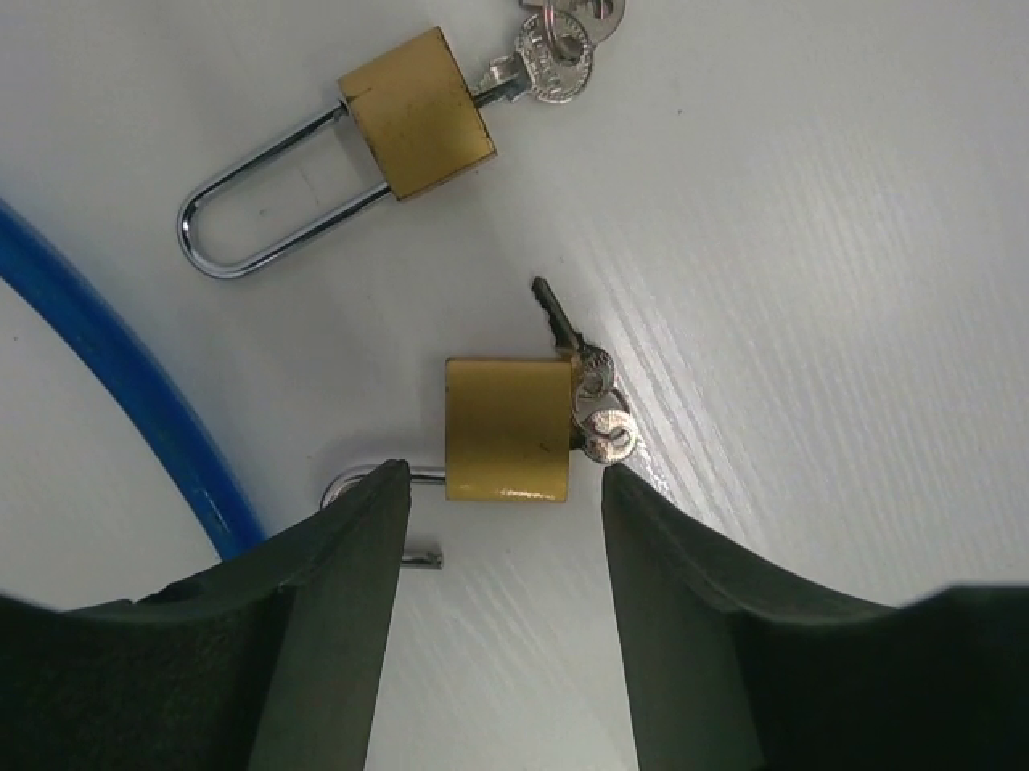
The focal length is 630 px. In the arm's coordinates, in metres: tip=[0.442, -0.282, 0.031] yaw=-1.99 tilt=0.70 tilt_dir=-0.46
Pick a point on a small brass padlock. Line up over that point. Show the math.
Small brass padlock: at (510, 426)
Going straight down, the gripper lands at: (501, 464)
Error right in the image ≈ 0.002 m
Error up in the image ≈ 0.010 m
Image right, in the arm's axes = (cos(yaw), sin(yaw)) = (cos(-1.99), sin(-1.99)) = (-0.407, -0.913)
Image up, in the arm's axes = (-sin(yaw), cos(yaw)) = (0.913, -0.407)
Move = error right × image right + error up × image up = 0.002 × (-0.407, -0.913) + 0.010 × (0.913, -0.407) = (0.008, -0.006) m
Goal = tip + move = (0.442, -0.282) + (0.008, -0.006) = (0.450, -0.288) m
Distance to move = √(0.008² + (-0.006)²) = 0.010 m
Lined up before moving (within 0.02 m)? 0.010 < 0.02, so yes
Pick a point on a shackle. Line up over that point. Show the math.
Shackle: at (428, 556)
Going straight down, the gripper lands at: (501, 464)
Error right in the image ≈ -0.020 m
Error up in the image ≈ -0.030 m
Image right, in the arm's axes = (cos(yaw), sin(yaw)) = (cos(-1.99), sin(-1.99)) = (-0.407, -0.913)
Image up, in the arm's axes = (-sin(yaw), cos(yaw)) = (0.913, -0.407)
Move = error right × image right + error up × image up = -0.020 × (-0.407, -0.913) + (-0.030) × (0.913, -0.407) = (-0.019, 0.030) m
Goal = tip + move = (0.442, -0.282) + (-0.019, 0.030) = (0.423, -0.252) m
Distance to move = √((-0.019)² + 0.030²) = 0.036 m
Lined up before moving (within 0.02 m)? 0.036 ≥ 0.02, so no
